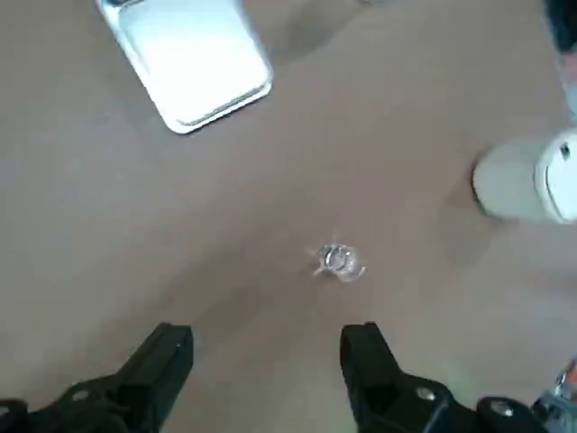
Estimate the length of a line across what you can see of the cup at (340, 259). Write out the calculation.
Physical size ≈ 5.5 cm
Edge pixels: (336, 277), (345, 244)
Size in pixels = √((345 − 336)² + (277 − 244)²) = 34 px
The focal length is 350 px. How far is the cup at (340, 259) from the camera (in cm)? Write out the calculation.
Depth = focal length × physical size / size in pixels = 350 × 5.5 / 34 = 56.6 cm
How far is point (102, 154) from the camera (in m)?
0.420
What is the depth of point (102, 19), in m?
0.407
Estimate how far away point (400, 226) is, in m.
0.594
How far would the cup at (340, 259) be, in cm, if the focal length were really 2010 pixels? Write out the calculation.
Depth = focal length × physical size / size in pixels = 2010 × 5.5 / 34 = 325.1 cm
